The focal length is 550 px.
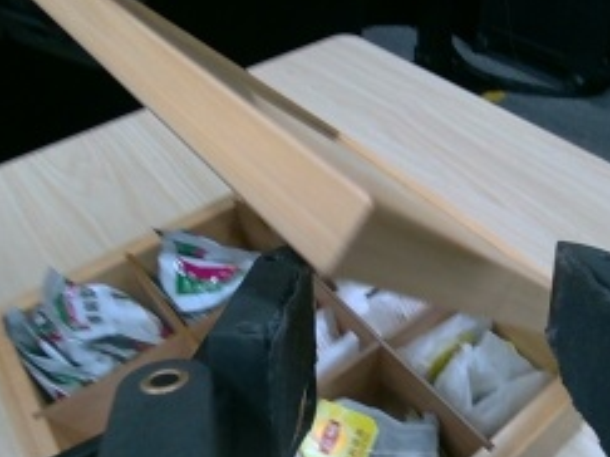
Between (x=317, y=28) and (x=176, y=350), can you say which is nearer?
(x=176, y=350)

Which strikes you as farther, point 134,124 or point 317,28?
point 317,28

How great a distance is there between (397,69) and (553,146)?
207 millimetres

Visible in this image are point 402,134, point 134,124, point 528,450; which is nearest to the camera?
point 528,450

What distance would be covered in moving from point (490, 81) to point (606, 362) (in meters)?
1.783

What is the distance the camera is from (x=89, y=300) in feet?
0.984

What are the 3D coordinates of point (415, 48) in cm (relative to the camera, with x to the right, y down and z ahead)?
(34.7, -56.2, 169.0)

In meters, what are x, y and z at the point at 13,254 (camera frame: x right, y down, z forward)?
(-0.219, 0.021, 0.450)

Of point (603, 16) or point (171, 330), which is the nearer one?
point (171, 330)

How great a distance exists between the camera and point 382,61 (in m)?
0.625

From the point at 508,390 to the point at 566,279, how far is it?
0.182 meters

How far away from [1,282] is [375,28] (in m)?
1.690

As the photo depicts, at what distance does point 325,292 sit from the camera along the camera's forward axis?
29.0 cm

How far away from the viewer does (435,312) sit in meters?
0.273

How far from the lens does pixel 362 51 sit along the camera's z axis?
2.119 ft

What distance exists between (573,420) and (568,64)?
163.9 cm

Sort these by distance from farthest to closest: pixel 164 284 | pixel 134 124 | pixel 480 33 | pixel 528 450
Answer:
1. pixel 480 33
2. pixel 134 124
3. pixel 164 284
4. pixel 528 450

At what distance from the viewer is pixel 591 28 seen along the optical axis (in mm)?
1503

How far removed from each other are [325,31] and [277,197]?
1.570 m

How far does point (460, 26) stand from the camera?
172.9 cm

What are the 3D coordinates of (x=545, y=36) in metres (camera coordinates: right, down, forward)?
(0.746, -0.598, 1.616)

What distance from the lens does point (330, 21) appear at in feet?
5.075

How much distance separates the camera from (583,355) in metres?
0.079
